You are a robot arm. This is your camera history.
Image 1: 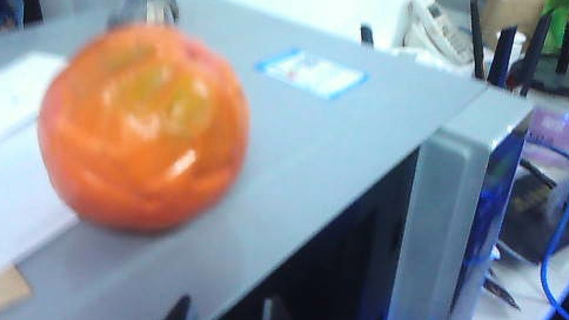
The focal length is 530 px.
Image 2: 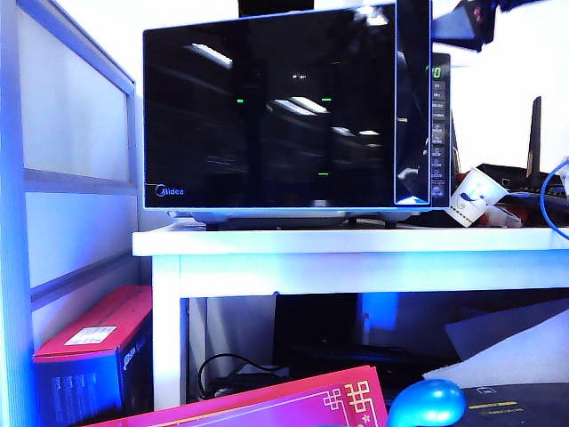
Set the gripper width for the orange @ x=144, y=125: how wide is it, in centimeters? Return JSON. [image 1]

{"result_cm": 7.2}

